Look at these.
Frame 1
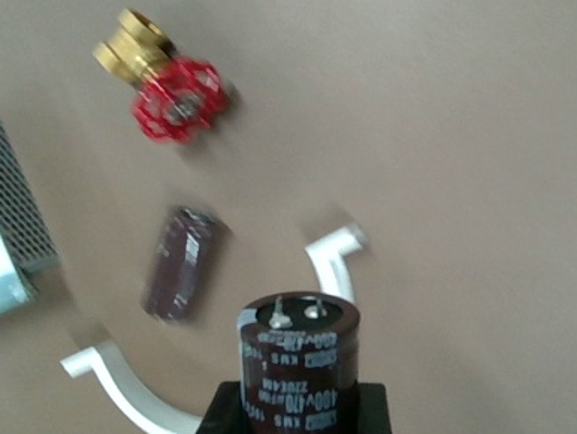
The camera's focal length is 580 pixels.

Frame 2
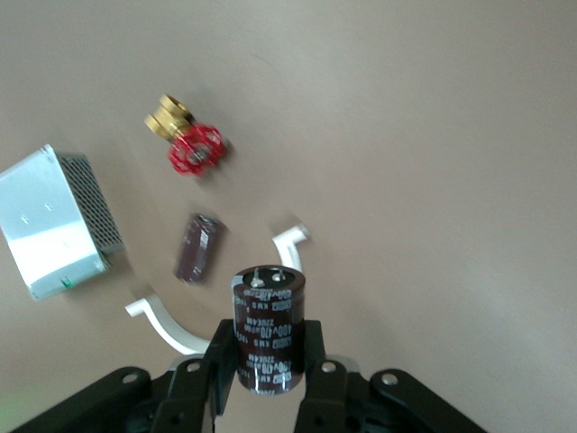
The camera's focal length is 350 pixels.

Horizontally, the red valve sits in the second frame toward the left.
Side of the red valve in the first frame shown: left.
